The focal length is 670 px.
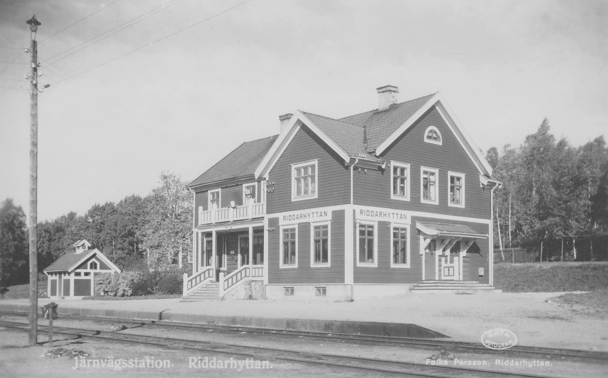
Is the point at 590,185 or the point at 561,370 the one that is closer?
the point at 561,370

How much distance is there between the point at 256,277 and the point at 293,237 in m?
3.52

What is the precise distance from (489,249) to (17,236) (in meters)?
23.6

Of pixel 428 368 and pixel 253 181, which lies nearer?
pixel 428 368

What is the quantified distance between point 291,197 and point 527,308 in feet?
47.8

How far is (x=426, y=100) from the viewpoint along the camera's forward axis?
32719 mm

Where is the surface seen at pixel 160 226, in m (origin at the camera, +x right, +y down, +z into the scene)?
(-14.89, 3.84, 69.00)

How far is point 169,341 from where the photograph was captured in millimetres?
16469

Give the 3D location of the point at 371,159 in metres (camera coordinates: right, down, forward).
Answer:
(3.04, -1.34, 29.88)

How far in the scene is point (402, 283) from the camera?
102ft

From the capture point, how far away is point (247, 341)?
16.4 metres

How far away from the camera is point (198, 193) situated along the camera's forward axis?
4144 centimetres

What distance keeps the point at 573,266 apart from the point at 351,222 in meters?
24.7

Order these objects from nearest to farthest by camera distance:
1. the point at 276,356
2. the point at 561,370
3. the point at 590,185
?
the point at 561,370
the point at 276,356
the point at 590,185

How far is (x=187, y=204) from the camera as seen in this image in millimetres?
69688

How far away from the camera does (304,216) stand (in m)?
31.3

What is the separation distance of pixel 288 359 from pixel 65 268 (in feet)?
121

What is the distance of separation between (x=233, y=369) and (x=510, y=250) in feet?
175

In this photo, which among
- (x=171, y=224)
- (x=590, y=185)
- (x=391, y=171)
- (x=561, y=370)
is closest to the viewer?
(x=561, y=370)

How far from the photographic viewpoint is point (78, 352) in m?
13.6

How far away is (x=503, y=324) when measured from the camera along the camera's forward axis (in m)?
17.7

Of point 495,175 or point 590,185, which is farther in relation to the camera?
point 495,175

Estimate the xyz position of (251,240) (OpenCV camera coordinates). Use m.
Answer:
(-2.74, 2.66, 34.72)
